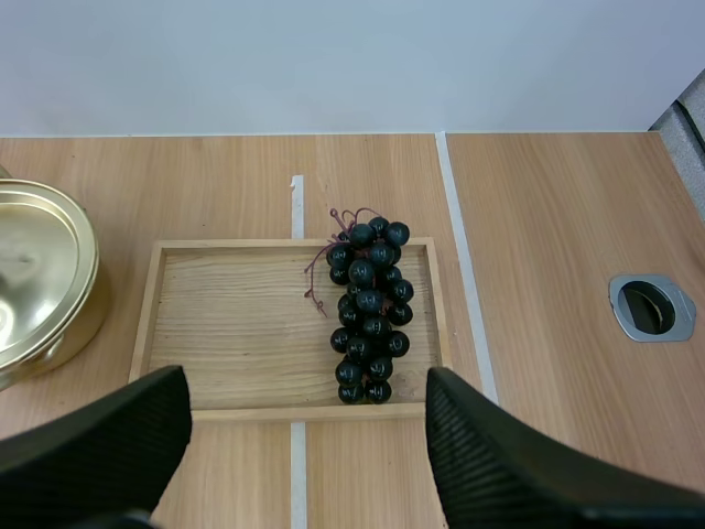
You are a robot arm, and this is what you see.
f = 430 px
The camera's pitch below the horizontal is 64 deg.
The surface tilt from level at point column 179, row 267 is 3 deg.
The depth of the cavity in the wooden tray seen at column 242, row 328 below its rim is 0.6 inches.
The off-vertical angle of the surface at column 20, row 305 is 81 deg.
